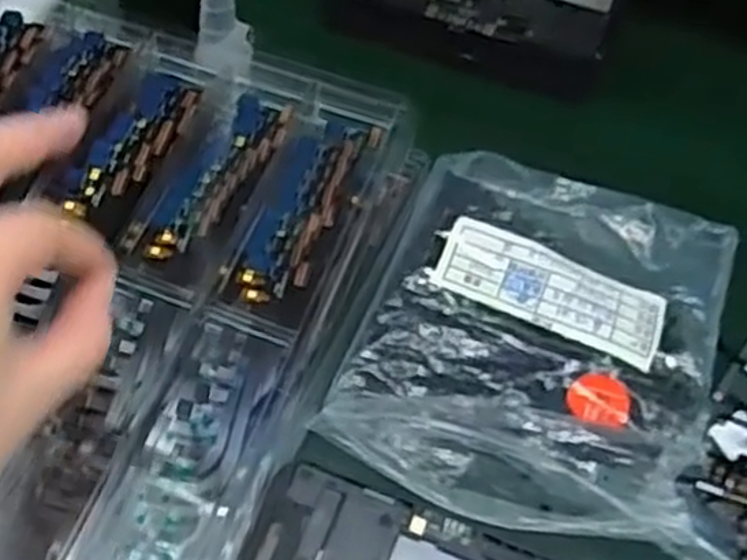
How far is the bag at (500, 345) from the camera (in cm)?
39.5
